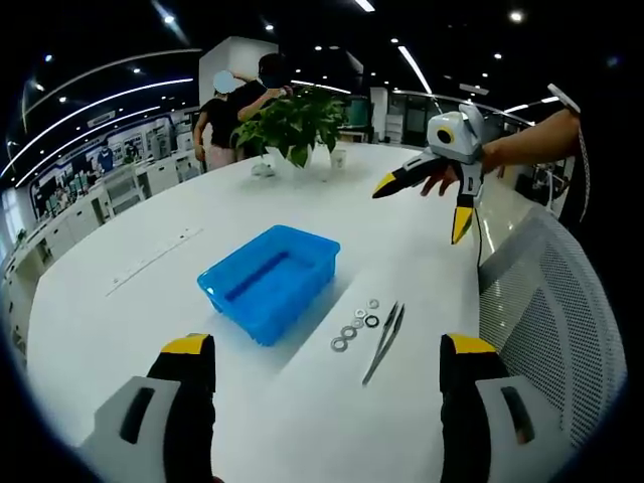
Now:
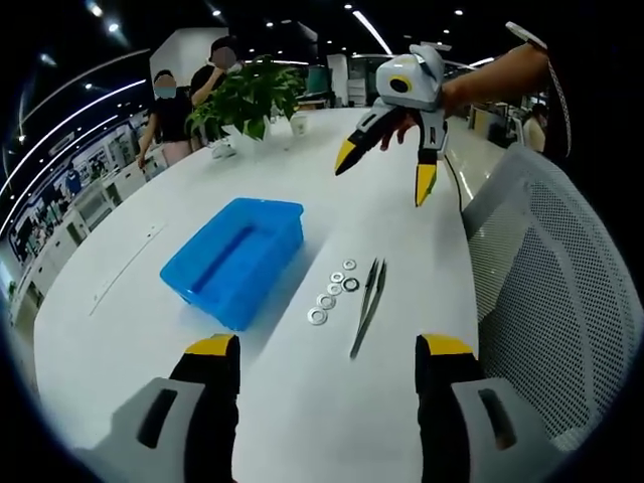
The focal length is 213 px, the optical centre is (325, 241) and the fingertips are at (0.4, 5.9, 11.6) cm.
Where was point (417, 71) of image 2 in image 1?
[460, 126]
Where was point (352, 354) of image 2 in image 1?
[364, 381]
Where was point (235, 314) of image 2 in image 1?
[265, 331]
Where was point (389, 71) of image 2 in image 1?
[437, 123]
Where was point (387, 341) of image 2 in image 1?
[397, 375]
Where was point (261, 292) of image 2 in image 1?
[291, 315]
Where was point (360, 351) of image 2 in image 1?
[372, 380]
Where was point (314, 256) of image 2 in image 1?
[342, 291]
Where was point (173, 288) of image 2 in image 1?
[208, 295]
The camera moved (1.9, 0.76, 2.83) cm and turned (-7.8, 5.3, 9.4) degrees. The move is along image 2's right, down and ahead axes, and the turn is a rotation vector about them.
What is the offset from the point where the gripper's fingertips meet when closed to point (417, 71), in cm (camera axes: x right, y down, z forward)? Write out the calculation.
Same point in image 1: (460, 126)
Lens distortion: too large to triangulate
Estimated depth ≈ 15.6 cm
Right of the camera ≈ 9.7 cm
Down from the camera ≈ -18.1 cm
From the fingertips = (right, down, depth) - fingertips = (9.7, -18.1, 15.6) - (0.4, 5.9, 11.6) = (9.3, -24.0, 4.0) cm
Would the fingertips close on that exact spot? no
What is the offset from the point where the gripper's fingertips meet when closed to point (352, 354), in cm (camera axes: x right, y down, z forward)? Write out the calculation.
Same point in image 1: (364, 381)
Lens distortion: too large to triangulate
Estimated depth ≈ 17.0 cm
Right of the camera ≈ 2.4 cm
Down from the camera ≈ 10.1 cm
From the fingertips = (right, down, depth) - fingertips = (2.4, 10.1, 17.0) - (0.4, 5.9, 11.6) = (2.0, 4.2, 5.4) cm
Would the fingertips close on that exact spot? no
